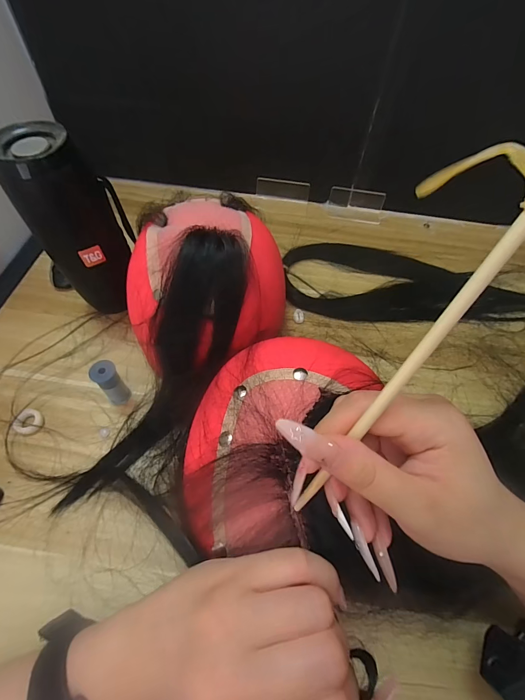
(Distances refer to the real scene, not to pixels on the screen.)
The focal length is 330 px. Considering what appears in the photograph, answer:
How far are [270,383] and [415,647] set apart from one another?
8.66 inches

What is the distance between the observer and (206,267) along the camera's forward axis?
0.268m

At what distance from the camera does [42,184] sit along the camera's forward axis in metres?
0.259

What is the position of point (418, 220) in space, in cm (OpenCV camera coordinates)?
(24.1, -20.0, 50.9)

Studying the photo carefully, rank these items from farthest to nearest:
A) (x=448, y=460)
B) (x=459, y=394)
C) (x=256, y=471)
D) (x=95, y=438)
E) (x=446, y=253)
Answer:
(x=446, y=253) → (x=459, y=394) → (x=95, y=438) → (x=256, y=471) → (x=448, y=460)

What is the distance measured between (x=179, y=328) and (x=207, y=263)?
59mm

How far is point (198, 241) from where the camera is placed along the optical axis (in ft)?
0.883

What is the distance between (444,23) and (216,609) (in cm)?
85.9

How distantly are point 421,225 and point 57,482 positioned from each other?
0.562m

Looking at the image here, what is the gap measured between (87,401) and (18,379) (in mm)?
79

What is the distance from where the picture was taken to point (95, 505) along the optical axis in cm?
27.7

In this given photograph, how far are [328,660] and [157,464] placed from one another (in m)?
0.180

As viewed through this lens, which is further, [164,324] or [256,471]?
[164,324]

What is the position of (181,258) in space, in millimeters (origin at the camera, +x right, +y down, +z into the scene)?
(-65, -73, 265)

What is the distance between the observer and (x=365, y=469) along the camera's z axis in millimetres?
143

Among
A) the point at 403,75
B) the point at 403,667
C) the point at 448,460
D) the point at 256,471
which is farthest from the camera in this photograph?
the point at 403,75

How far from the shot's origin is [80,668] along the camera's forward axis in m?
0.169

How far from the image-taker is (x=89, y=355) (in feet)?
1.162

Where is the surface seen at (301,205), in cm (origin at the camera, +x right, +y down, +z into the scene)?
(6.1, -22.5, 51.2)

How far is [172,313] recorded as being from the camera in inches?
10.59

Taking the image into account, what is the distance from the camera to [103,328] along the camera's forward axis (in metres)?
0.374

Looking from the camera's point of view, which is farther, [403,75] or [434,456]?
[403,75]

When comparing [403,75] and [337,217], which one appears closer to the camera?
[337,217]
